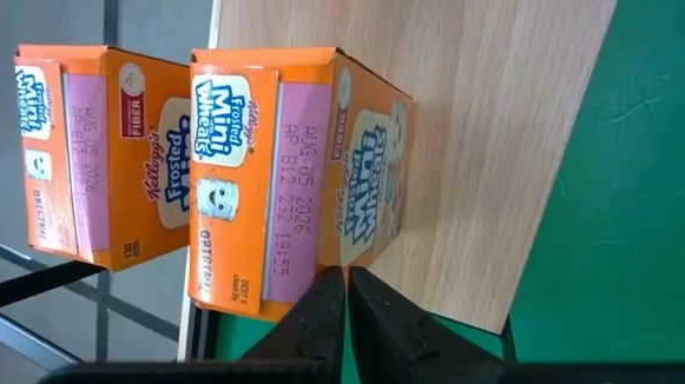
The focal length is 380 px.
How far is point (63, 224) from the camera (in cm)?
12.5
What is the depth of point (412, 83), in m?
0.190
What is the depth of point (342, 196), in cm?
10.5
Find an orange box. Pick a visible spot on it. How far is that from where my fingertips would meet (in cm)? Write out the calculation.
Where the fingertips would meet: at (346, 282), depth: about 11.0 cm
Orange box: at (101, 94), depth: about 11.2 cm
Ahead = object depth - fingertip depth = 11.2 - 11.0 = 0.2 cm
Right of the fingertips: about -7.2 cm
Down from the fingertips: about -5.5 cm
Total distance = sqrt(ahead^2 + right^2 + down^2) = sqrt(0.2^2 + (-7.2)^2 + (-5.5)^2) = 9.1 cm
